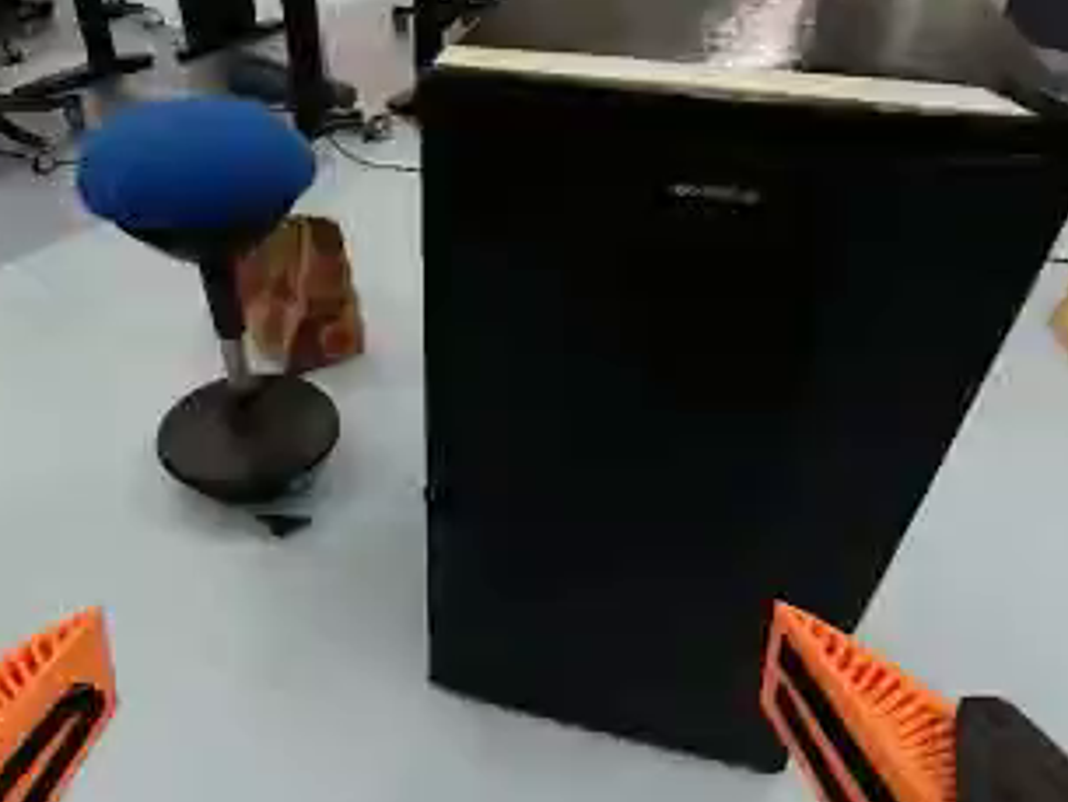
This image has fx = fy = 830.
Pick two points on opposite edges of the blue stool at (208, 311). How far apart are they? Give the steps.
True size ~ 59.1 cm
Edges: (188, 98), (227, 502)
Apparent size = sqrt((227 - 188)**2 + (502 - 98)**2) = 406 px
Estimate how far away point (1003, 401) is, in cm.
156.0
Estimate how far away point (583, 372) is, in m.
0.734
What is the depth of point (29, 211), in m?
2.257
